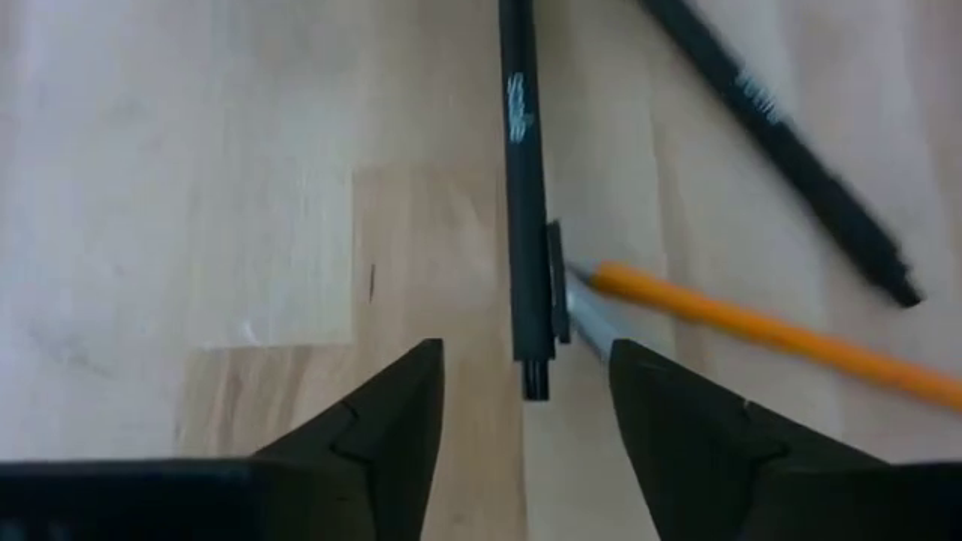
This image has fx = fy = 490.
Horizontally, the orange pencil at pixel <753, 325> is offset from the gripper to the right.
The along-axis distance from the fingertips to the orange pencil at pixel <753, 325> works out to 3 cm.
